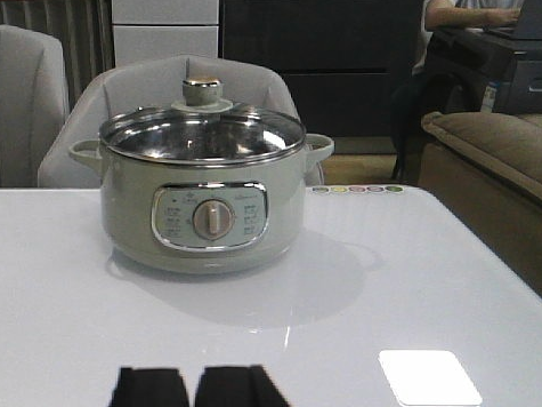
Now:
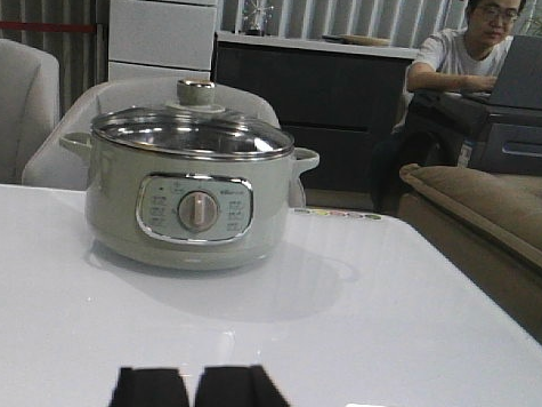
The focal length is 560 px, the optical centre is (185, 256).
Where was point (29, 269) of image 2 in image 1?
[52, 286]
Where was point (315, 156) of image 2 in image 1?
[329, 143]
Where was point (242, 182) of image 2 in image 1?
[255, 185]
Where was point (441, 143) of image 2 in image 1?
[463, 85]
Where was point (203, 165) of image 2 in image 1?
[215, 173]
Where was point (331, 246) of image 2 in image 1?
[352, 228]
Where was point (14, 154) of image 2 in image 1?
[28, 146]
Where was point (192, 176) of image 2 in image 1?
[204, 185]
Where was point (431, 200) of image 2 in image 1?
[456, 150]
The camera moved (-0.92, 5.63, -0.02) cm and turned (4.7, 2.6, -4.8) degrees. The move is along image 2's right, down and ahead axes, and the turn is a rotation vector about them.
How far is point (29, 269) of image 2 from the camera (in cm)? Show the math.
In image 1: (52, 286)
Lens distortion: small
Without the rotation = (52, 286) rotated by (-4.7, -2.6, 4.8) degrees = (20, 320)
Shift in y = 320 - 269 = 51 px
Pixels from centre = 320 - 256 = 64 px
Depth = (focal length * move down - pixels from centre * move ahead) / shift = (560 * 5.63 - 64 * (-0.02)) / 51 = (3152.8 - (-1.28)) / 51 = 3154.08 / 51 = 61.8 cm
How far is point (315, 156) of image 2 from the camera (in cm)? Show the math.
In image 1: (329, 143)
Lens distortion: small
Without the rotation = (329, 143) rotated by (-4.7, -2.6, 4.8) degrees = (307, 202)
Shift in y = 202 - 156 = 46 px
Pixels from centre = 202 - 256 = -54 px
Depth = (focal length * move down - pixels from centre * move ahead) / shift = (560 * 5.63 - (-54) * (-0.02)) / 46 = (3152.8 - 1.08) / 46 = 3151.72 / 46 = 68.5 cm
